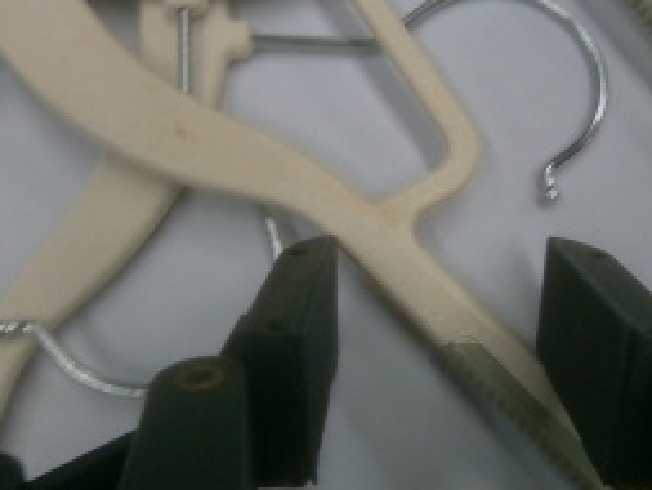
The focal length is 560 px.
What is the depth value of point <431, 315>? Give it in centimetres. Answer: Looks like 10.5 centimetres.
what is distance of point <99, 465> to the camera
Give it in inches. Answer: Its depth is about 2.5 inches.
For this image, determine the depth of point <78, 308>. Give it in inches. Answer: It's 4.5 inches away.
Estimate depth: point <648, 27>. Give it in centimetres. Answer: I'd say 12.1 centimetres.
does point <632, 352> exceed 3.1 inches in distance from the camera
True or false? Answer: False.
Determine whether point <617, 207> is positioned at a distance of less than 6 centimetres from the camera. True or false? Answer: False.
